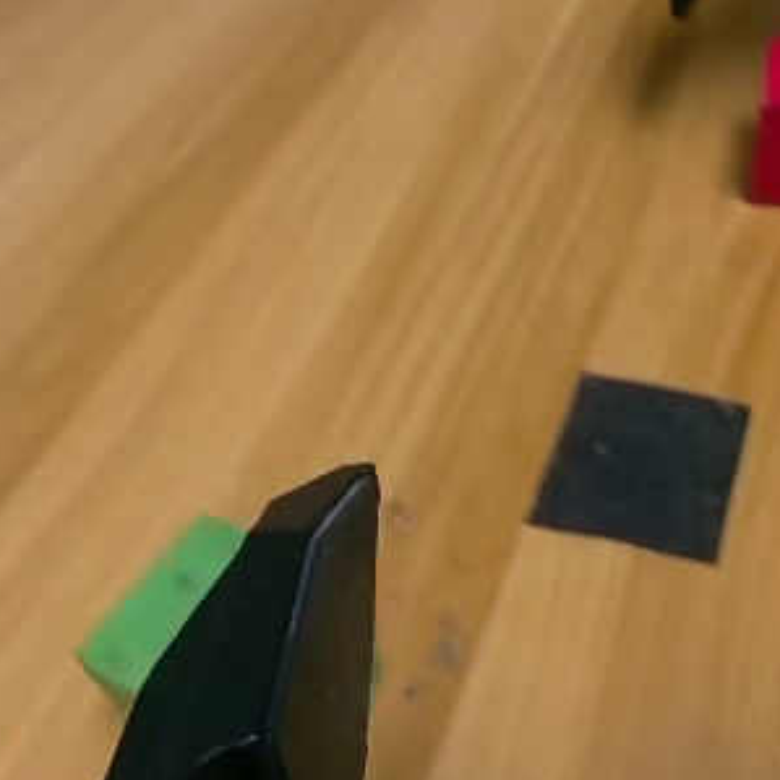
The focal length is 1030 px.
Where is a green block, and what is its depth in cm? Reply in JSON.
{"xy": [121, 653], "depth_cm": 20.2}
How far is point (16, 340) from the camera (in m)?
0.320
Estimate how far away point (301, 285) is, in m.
0.335
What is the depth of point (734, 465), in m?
0.279
